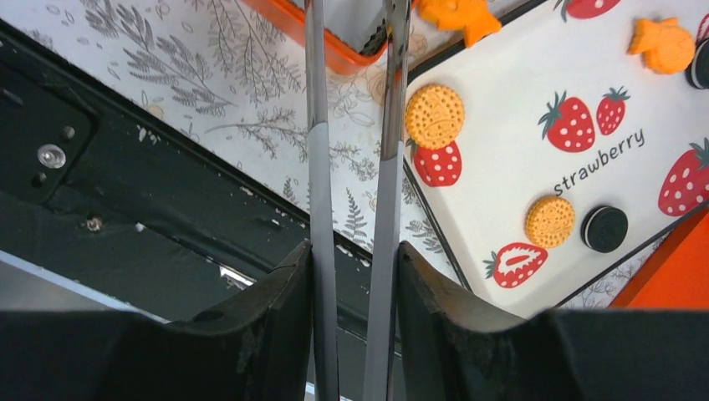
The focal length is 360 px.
[INFO] farther from viewpoint point (583, 247) vs point (218, 203): point (583, 247)
[INFO] camera proximity point (93, 307) vs point (654, 274): point (93, 307)
[INFO] camera depth of point (652, 190) (mm): 363
[INFO] point (297, 224) depth estimate (mm): 286
